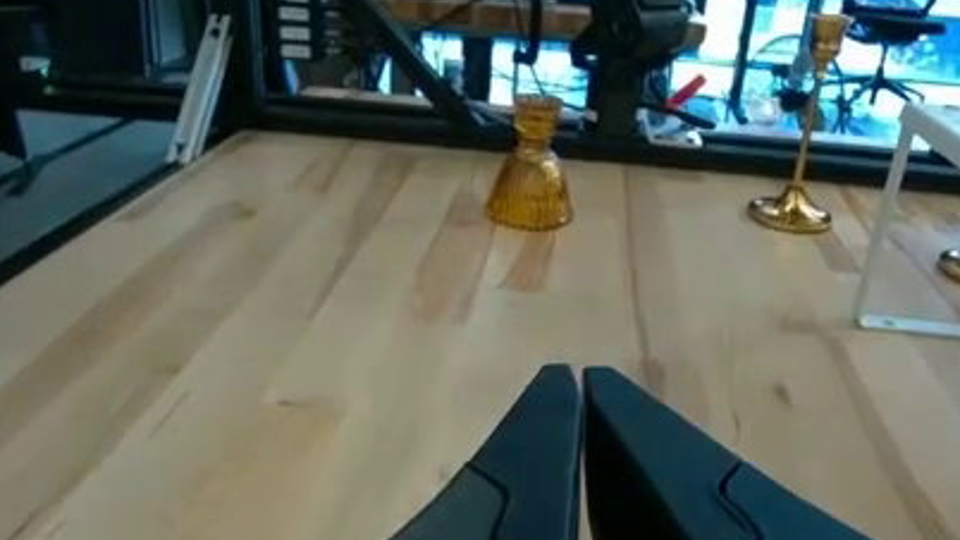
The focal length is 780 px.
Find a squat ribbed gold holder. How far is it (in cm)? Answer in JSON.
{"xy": [528, 199], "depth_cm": 58.3}
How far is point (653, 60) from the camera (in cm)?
70.8
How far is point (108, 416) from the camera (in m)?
0.353
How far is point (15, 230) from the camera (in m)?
0.520
